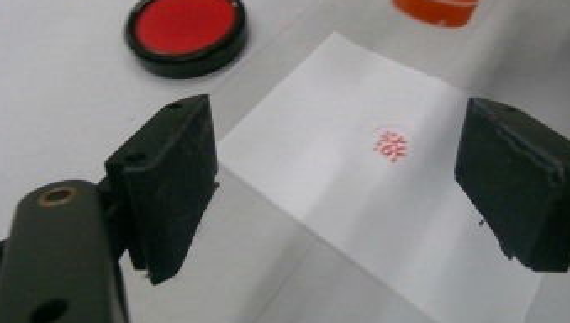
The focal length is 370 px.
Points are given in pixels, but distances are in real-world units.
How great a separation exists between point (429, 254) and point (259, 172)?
0.082 m

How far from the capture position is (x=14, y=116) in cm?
19.9

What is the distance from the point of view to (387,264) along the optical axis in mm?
145

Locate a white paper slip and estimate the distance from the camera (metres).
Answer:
(394, 231), 0.151 metres

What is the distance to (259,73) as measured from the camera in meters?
0.203

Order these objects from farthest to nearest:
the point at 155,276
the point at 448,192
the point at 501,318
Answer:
1. the point at 448,192
2. the point at 501,318
3. the point at 155,276

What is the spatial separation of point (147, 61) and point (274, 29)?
0.246 ft

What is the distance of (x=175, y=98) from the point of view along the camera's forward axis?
0.649ft

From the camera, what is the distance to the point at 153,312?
0.144m

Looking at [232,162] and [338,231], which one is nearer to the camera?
[338,231]

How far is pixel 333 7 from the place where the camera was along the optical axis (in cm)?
22.6

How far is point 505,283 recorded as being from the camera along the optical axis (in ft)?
0.450

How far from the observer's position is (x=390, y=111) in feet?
0.598

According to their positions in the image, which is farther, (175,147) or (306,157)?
(306,157)

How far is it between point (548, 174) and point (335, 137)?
118 millimetres

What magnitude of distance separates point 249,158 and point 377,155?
6.1 cm

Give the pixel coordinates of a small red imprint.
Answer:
[390,145]

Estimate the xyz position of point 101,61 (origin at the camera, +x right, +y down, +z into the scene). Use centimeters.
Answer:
(-10.4, -5.7, 21.6)

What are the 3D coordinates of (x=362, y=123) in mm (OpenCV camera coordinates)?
(39, -19, 180)
